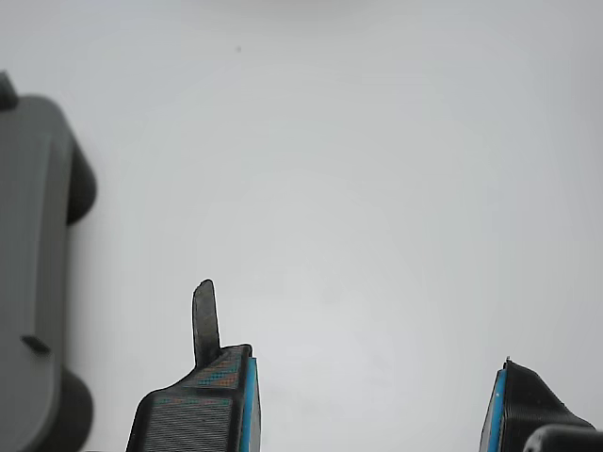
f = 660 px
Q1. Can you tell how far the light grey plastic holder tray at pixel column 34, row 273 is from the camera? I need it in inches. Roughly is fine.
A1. 9 inches

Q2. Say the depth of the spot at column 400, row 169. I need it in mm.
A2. 333 millimeters

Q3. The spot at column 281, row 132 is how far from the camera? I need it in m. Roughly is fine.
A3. 0.34 meters

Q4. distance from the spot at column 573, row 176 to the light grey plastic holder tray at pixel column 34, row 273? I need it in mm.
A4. 276 millimeters

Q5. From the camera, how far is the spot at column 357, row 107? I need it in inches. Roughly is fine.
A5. 14 inches

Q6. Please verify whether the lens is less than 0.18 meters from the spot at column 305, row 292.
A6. no

